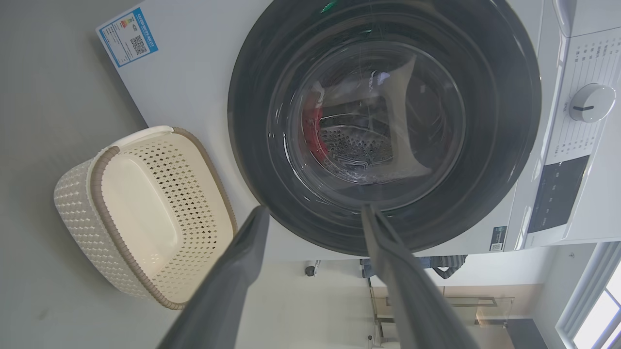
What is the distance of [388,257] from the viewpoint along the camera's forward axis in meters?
0.073

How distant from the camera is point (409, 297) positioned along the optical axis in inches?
2.39

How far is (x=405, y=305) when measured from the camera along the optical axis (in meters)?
0.060

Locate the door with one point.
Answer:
(495, 121)
